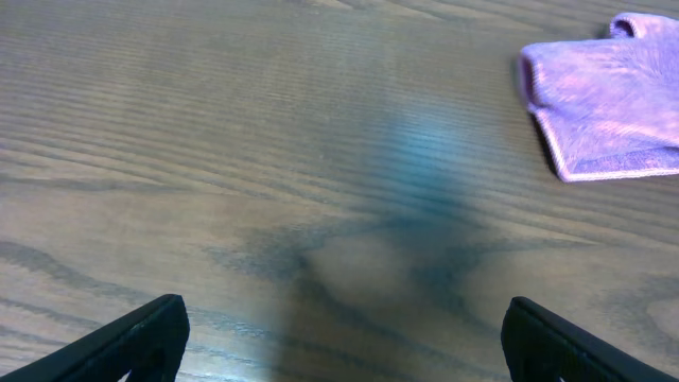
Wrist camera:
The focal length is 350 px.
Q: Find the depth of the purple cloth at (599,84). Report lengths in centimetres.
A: 22
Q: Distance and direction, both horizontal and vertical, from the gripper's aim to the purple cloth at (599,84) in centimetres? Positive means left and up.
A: [-17, 4]
